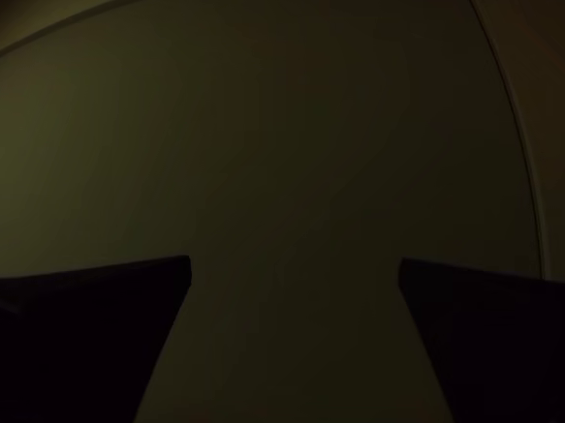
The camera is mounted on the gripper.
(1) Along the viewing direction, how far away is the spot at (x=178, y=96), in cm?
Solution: Somewhere near 72.0 cm.
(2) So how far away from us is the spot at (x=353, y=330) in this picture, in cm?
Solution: About 60.4 cm from the camera.
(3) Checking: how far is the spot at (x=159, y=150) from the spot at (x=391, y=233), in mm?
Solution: It's about 525 mm.
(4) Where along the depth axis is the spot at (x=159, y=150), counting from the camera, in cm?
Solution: 70.4 cm or so.
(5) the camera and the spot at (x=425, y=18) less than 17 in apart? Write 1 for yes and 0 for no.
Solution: 0
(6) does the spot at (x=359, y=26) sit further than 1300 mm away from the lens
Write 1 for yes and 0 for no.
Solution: 0
